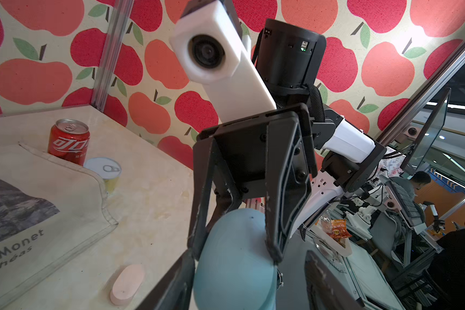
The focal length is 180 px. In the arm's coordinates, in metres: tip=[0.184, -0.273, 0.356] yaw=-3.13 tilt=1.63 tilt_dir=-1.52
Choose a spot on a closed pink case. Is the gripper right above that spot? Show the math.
Closed pink case: pixel (127, 284)
Spot straight below the gripper: (249, 257)
Offset right in the image ~ -0.062 m
Offset up in the image ~ 0.147 m (as if seen from straight overhead; perspective puts the point's pixel below the landing spot)
Image right, in the arm's axes = (cos(yaw), sin(yaw)) = (cos(-3.13), sin(-3.13)) = (-1.000, -0.012)
Image up, in the arm's axes = (-sin(yaw), cos(yaw)) = (0.012, -1.000)
Move = offset right * image right + offset up * image up = -0.062 * (-1.000, -0.012) + 0.147 * (0.012, -1.000) = (0.064, -0.146) m
Goal = tip + move = (0.184, -0.273) + (0.064, -0.146) = (0.248, -0.419) m
Length of the move = sqrt(0.064**2 + (-0.146)**2) = 0.159 m
Lined up (within 0.02 m)? 0.159 >= 0.02, so no
